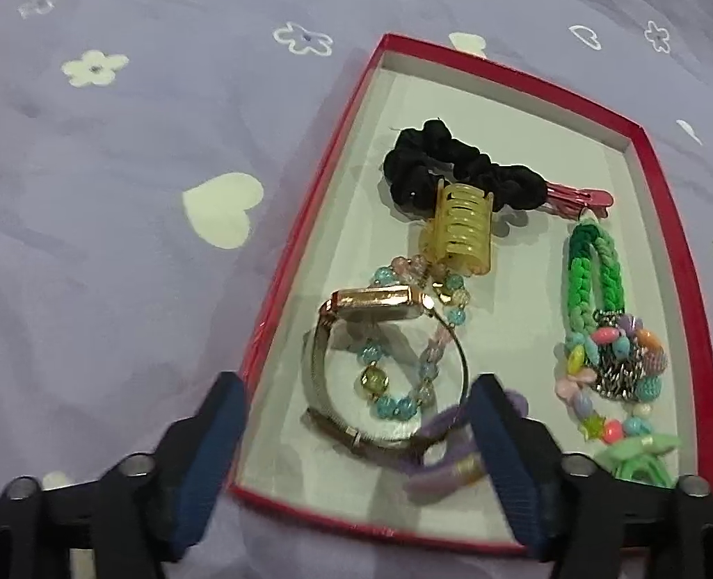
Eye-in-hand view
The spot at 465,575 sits 11.5 centimeters from the camera.
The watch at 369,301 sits 15.4 centimeters from the camera.
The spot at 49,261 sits 14.8 centimeters from the camera.
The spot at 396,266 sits 18.7 centimeters from the camera.
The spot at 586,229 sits 20.7 centimeters from the camera.
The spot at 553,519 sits 6.4 centimeters from the camera.
